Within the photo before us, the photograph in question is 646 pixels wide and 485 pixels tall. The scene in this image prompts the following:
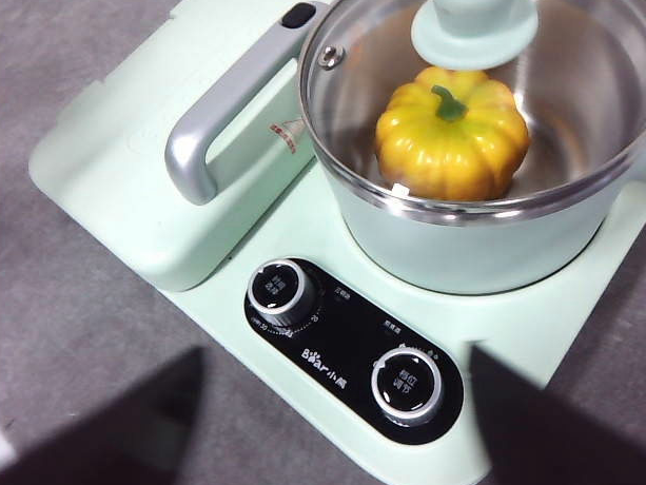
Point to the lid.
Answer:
[343,83]

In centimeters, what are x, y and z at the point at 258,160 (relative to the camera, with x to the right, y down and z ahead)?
(-3.9, -4.9, 28.7)

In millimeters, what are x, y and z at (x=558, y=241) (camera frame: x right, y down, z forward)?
(104, 0, 210)

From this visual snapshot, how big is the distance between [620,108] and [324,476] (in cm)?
24.7

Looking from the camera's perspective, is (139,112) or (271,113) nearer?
(271,113)

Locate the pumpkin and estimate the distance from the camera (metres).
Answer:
(453,141), 0.238 metres

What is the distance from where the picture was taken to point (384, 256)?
25.3 cm

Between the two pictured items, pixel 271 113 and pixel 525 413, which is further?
pixel 271 113

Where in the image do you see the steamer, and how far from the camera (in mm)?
(464, 251), 207 mm

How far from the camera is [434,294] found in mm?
257

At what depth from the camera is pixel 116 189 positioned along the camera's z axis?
302 millimetres

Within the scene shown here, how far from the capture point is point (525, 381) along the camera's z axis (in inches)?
8.94

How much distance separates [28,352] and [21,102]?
0.973ft

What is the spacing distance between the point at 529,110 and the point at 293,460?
24.6 cm

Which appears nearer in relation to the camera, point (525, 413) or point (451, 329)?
point (525, 413)

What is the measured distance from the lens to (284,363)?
258mm

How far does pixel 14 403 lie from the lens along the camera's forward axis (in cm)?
35.0

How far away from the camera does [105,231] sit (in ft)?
0.955

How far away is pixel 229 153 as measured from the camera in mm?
284

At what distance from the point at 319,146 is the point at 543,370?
151 millimetres
